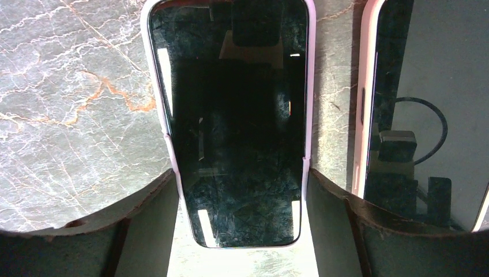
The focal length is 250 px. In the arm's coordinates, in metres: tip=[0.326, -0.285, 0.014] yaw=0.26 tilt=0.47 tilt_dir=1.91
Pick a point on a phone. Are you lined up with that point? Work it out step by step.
Phone: pixel (229, 48)
Where the gripper would land: (245, 170)
Gap right in the picture ≈ -0.005 m
Gap up in the picture ≈ 0.070 m
Picture right, in the arm's axes = (cos(yaw), sin(yaw)) = (cos(0.26), sin(0.26)) = (0.966, 0.257)
Picture up, in the arm's axes = (-sin(yaw), cos(yaw)) = (-0.257, 0.966)
Move = gap right · picture right + gap up · picture up = -0.005 · (0.966, 0.257) + 0.070 · (-0.257, 0.966) = (-0.023, 0.066) m
New position = tip + move = (0.326, -0.285) + (-0.023, 0.066) = (0.303, -0.219) m
Distance to move = √((-0.023)² + 0.066²) = 0.070 m
Lined up (within 0.02 m)? 0.070 ≥ 0.02, so no
